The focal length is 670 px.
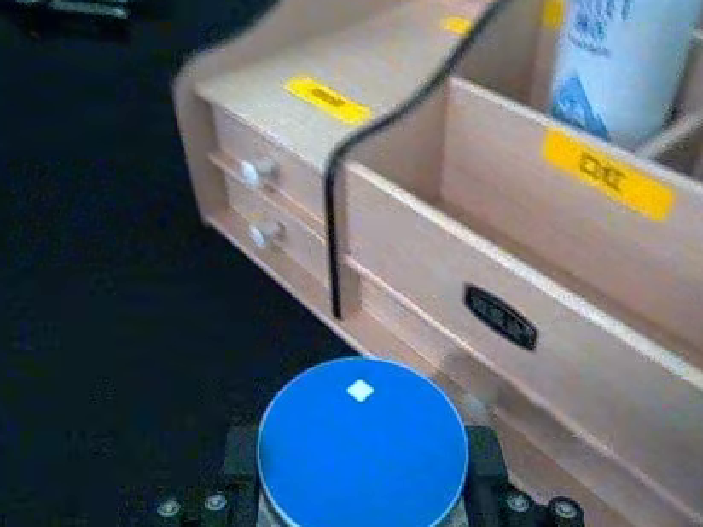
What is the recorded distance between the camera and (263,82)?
318 mm

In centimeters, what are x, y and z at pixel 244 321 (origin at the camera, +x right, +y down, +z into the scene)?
(-5.1, 2.7, 32.0)

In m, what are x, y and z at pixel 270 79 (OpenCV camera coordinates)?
(-0.039, -0.089, 0.321)

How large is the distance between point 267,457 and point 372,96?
199 mm

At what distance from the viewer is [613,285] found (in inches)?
10.06

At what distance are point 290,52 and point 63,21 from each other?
114 mm

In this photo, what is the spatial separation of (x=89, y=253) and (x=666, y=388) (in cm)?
28.9

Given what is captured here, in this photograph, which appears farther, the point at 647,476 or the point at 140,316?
the point at 140,316

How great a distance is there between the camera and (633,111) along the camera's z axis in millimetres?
241

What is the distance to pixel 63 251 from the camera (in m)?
0.361

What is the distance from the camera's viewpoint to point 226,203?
14.56 inches

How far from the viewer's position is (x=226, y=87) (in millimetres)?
317

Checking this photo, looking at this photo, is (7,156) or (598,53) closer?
(598,53)

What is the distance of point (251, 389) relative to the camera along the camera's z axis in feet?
0.952

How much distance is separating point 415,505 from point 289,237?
20.2 cm

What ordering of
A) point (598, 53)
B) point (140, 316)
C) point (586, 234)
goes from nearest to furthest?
1. point (598, 53)
2. point (586, 234)
3. point (140, 316)

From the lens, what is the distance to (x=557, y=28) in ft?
0.952

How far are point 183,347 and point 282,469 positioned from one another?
0.569ft

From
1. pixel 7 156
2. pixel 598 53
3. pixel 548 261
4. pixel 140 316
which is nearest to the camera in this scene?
pixel 598 53

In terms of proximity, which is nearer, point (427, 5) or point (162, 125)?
point (427, 5)

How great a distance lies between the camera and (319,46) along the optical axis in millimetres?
346

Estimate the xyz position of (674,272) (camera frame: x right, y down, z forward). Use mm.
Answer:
(110, 3, 231)

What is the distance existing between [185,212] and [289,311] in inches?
4.05
